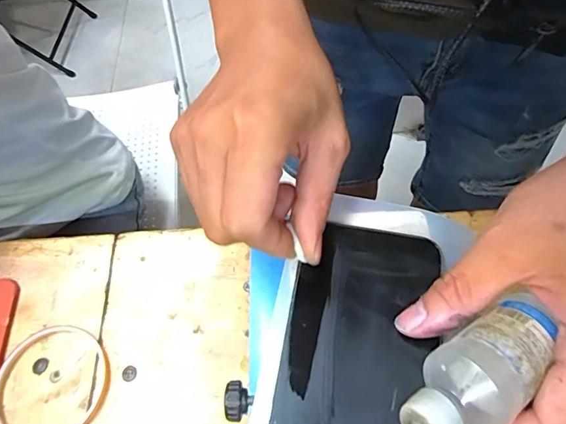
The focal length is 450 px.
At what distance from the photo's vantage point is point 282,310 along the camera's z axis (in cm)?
23.8

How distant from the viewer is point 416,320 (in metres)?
0.22

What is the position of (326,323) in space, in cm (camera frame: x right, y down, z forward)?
(2.2, 5.5, 23.2)

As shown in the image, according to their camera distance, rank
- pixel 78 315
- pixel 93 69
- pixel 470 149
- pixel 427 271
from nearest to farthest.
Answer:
pixel 427 271 < pixel 78 315 < pixel 470 149 < pixel 93 69

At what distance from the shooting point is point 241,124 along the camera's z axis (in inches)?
7.62

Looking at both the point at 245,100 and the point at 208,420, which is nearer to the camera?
the point at 245,100

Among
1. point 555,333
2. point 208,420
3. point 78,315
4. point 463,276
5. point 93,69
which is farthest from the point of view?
point 93,69

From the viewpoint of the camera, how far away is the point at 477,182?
637 millimetres

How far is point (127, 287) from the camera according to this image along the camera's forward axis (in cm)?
38.5

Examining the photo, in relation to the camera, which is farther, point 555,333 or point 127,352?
point 127,352

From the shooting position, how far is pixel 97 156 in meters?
0.57

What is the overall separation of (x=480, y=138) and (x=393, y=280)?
0.41m

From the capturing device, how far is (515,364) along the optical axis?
181 millimetres

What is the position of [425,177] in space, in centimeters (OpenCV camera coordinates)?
(22.4, -5.6, 71.1)

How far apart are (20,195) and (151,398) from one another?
0.934 feet

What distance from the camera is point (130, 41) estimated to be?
1.51m

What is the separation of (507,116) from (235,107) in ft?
1.47

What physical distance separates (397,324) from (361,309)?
0.02 meters

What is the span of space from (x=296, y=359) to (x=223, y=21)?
0.19m

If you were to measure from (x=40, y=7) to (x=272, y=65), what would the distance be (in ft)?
5.59

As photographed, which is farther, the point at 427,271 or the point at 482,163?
the point at 482,163

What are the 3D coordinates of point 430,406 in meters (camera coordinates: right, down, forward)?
(0.053, 0.069, 0.170)

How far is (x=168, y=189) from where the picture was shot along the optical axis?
76.4cm
